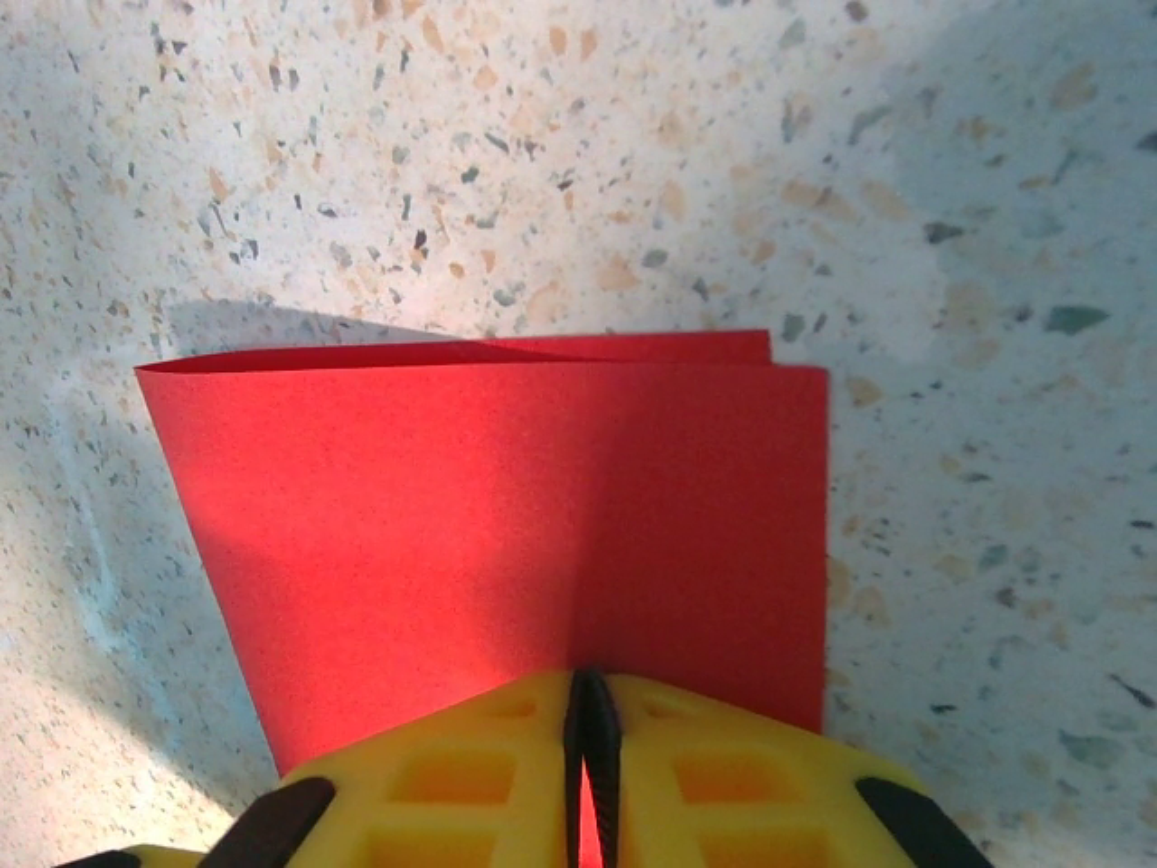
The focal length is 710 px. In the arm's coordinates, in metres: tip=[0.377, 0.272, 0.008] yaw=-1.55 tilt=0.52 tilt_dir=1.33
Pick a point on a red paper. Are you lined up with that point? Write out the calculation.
Red paper: at (427, 523)
Going straight down, the gripper lands at: (591, 704)
Offset right in the image: about -0.024 m
Offset up in the image: about 0.021 m
Image right, in the arm's axes = (cos(yaw), sin(yaw)) = (cos(-1.55), sin(-1.55)) = (0.021, -1.000)
Image up, in the arm's axes = (-sin(yaw), cos(yaw)) = (1.000, 0.021)
Move = offset right * image right + offset up * image up = -0.024 * (0.021, -1.000) + 0.021 * (1.000, 0.021) = (0.020, 0.024) m
Goal = tip + move = (0.377, 0.272) + (0.020, 0.024) = (0.397, 0.296) m
Length of the move = sqrt(0.020^2 + 0.024^2) = 0.031 m
Lined up (within 0.02 m)? 0.031 >= 0.02, so no
